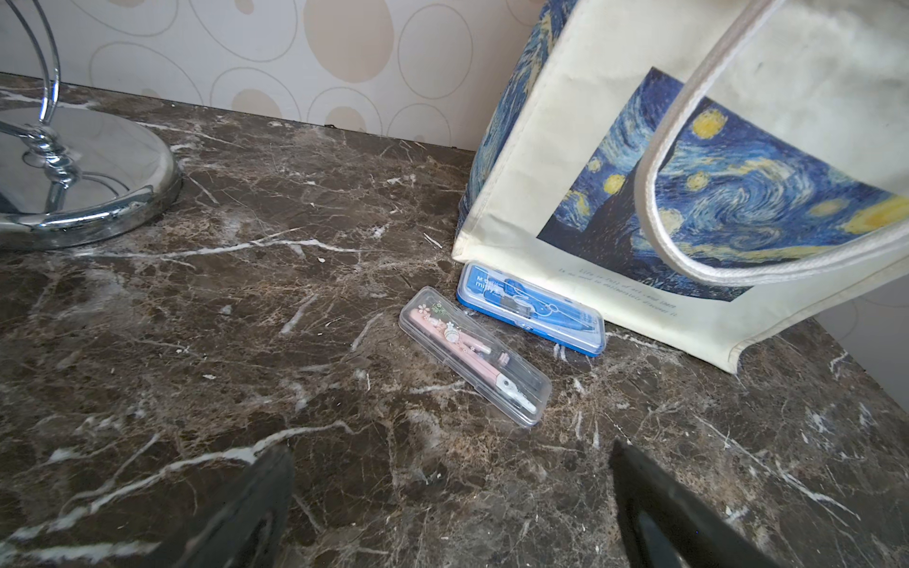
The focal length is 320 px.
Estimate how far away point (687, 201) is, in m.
0.236
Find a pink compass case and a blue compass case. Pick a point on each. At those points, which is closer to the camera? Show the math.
Pink compass case: at (474, 356), depth: about 26.2 cm
Blue compass case: at (531, 315), depth: about 31.3 cm
Compare the depths: 26.2 < 31.3
Answer: pink compass case
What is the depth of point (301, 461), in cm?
20.0
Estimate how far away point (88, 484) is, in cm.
16.6
